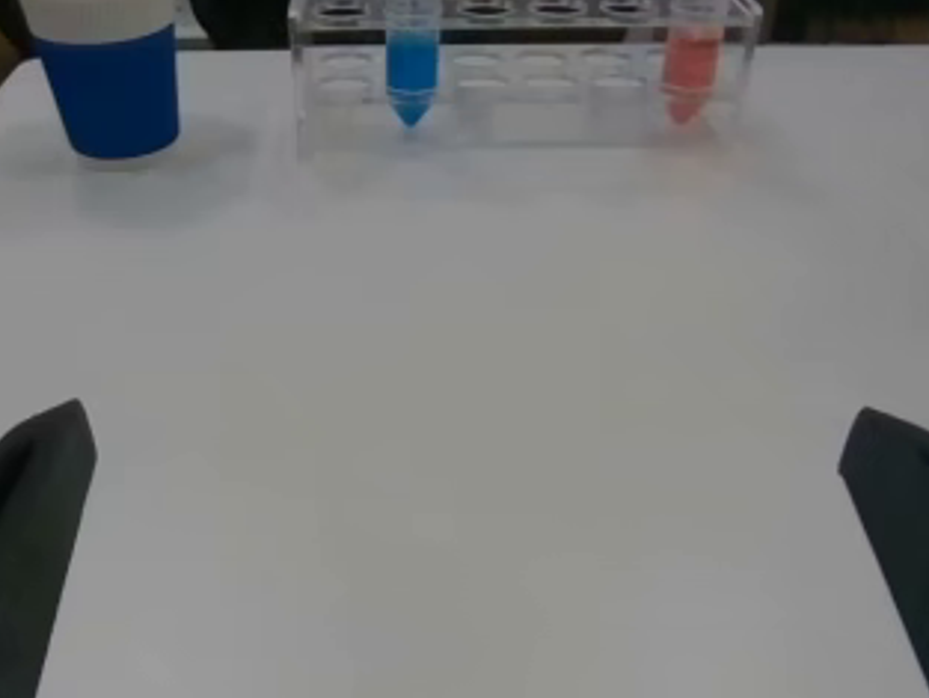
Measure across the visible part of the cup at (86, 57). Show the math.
Real size ≈ 6.4 cm
Endpoints: (39, 59), (173, 54)
Size in the image = √((173 − 39)² + (59 − 54)²) = 134 px
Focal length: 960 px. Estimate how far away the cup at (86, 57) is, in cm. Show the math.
Depth = focal length × real size ÷ size in the image = 960 × 6.4 ÷ 134 = 45.9 cm
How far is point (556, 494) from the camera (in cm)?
31.7
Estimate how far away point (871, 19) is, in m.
2.95
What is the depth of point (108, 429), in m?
0.35
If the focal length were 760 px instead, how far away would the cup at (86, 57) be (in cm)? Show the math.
Depth = focal length × real size ÷ size in the image = 760 × 6.4 ÷ 134 = 36.3 cm
